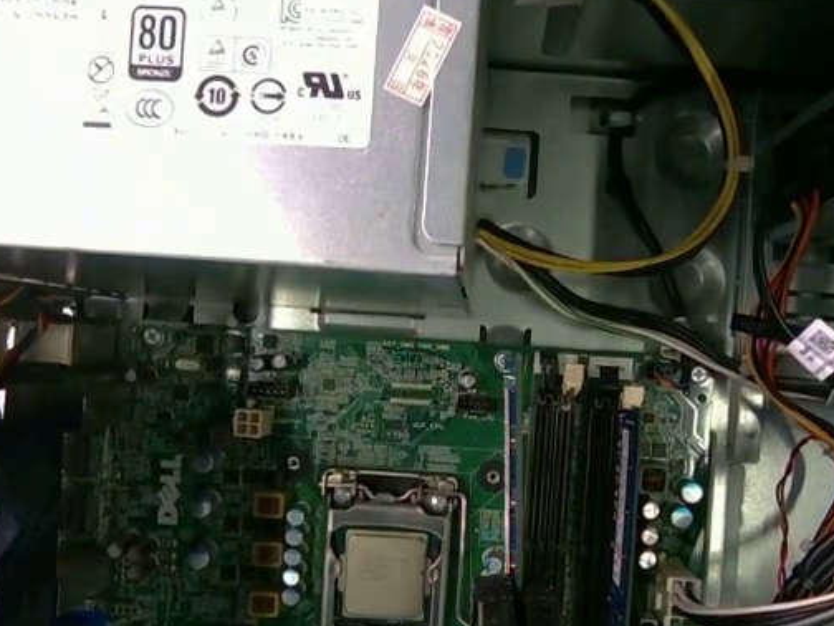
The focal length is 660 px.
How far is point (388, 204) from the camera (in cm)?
10.4
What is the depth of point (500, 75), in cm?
25.7
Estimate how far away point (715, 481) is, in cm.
24.9
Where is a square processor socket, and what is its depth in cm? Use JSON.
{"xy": [386, 563], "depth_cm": 23.8}
